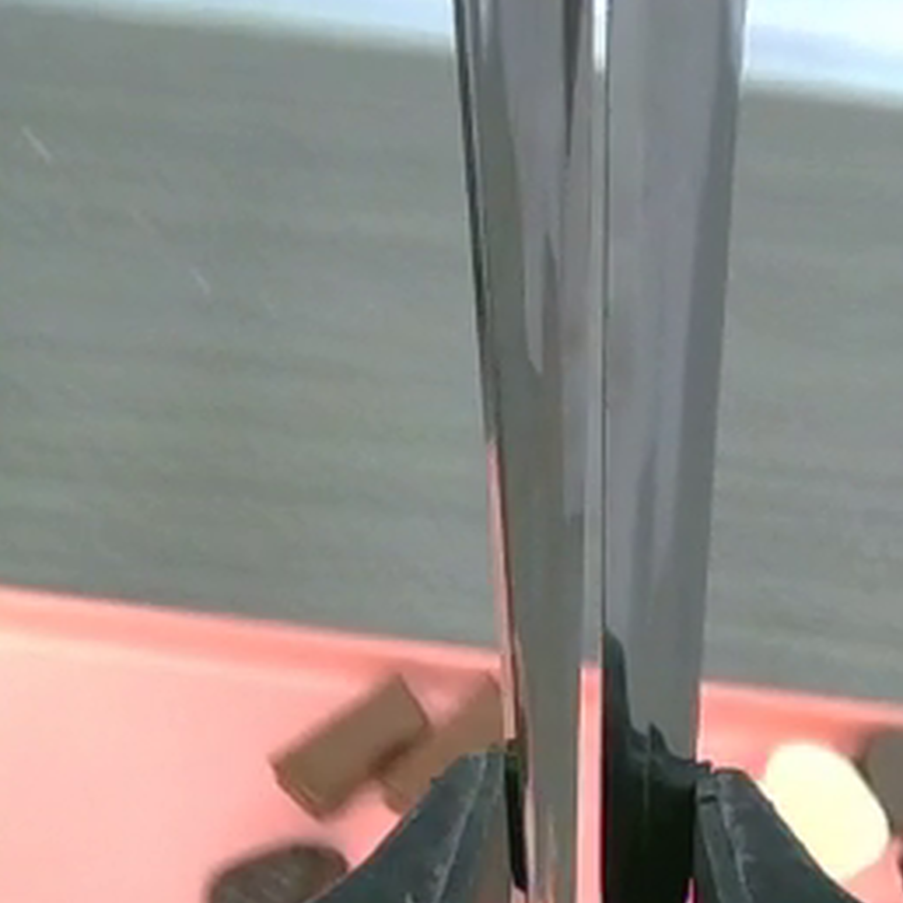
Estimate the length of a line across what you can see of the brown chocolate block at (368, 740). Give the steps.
Physical size ≈ 3.5 cm
Endpoints: (288, 796), (418, 707)
Apparent size = √((418 - 288)² + (796 - 707)²) = 158 px
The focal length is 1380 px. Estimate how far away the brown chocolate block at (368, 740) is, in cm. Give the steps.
Depth = focal length × physical size / apparent size = 1380 × 3.5 / 158 = 30.6 cm
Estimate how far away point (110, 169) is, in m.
0.407
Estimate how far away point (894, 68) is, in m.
0.450
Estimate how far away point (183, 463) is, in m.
0.365
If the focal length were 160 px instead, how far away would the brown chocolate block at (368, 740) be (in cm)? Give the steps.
Depth = focal length × physical size / apparent size = 160 × 3.5 / 158 = 3.5 cm
